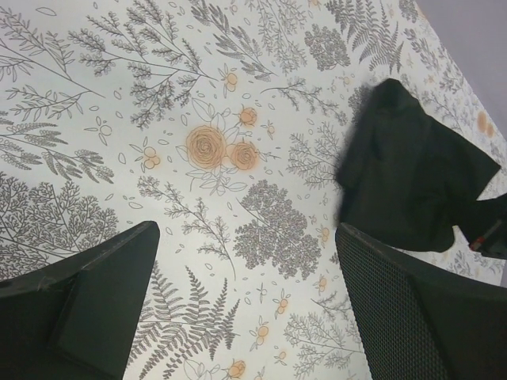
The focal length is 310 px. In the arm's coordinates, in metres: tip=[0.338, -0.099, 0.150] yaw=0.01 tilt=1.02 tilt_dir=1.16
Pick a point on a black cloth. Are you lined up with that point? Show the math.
Black cloth: pixel (410, 176)
Going straight down, the gripper lands at: (156, 215)
Gap right in the image ~ 0.341 m
Gap up in the image ~ 0.048 m
Image right, in the arm's axes = (cos(yaw), sin(yaw)) = (cos(0.01), sin(0.01)) = (1.000, 0.010)
Image up, in the arm's axes = (-sin(yaw), cos(yaw)) = (-0.010, 1.000)
Move = gap right * image right + gap up * image up = 0.341 * (1.000, 0.010) + 0.048 * (-0.010, 1.000) = (0.341, 0.051) m
Goal = tip + move = (0.338, -0.099) + (0.341, 0.051) = (0.679, -0.048) m
Length of the move = sqrt(0.341**2 + 0.051**2) = 0.345 m
Lined up (within 0.02 m)? 0.345 >= 0.02, so no
